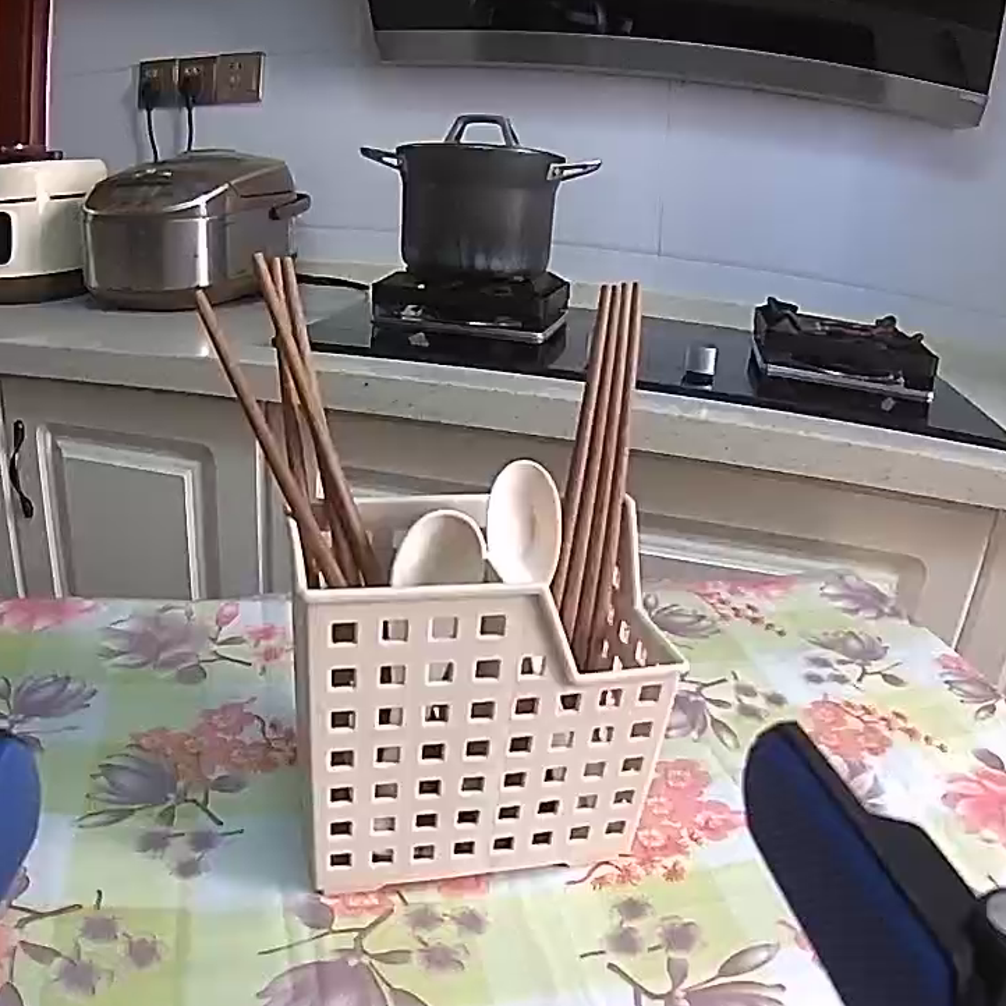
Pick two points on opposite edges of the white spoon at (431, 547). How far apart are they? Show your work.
Physical size ≈ 3.4 cm
Opposite edges: (397, 547), (484, 547)
Size in pixels = 484 − 397 = 87 px
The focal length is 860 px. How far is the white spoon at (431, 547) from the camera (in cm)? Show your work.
Distance from the camera = focal length × physical size ÷ size in pixels = 860 × 3.4 ÷ 87 = 33.6 cm
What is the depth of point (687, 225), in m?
1.197
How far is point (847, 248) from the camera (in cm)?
112.4
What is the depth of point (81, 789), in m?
0.381
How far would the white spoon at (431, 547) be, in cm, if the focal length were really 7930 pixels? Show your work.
Distance from the camera = focal length × physical size ÷ size in pixels = 7930 × 3.4 ÷ 87 = 309.9 cm
